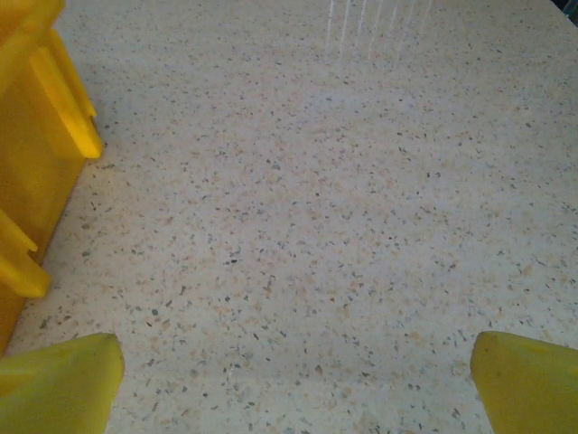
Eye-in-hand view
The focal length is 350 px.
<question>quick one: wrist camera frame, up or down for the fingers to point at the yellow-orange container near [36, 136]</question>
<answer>It has to go up to point at the yellow-orange container near [36, 136].</answer>
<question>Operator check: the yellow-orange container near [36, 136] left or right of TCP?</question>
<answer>That's left.</answer>
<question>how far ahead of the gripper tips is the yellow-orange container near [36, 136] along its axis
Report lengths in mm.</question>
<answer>It's 94 mm.</answer>
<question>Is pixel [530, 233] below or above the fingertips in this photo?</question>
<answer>Pixel [530, 233] appears above the fingertips in the photo.</answer>
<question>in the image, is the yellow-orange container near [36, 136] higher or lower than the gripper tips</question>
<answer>In the image, the yellow-orange container near [36, 136] appears higher than the gripper tips.</answer>
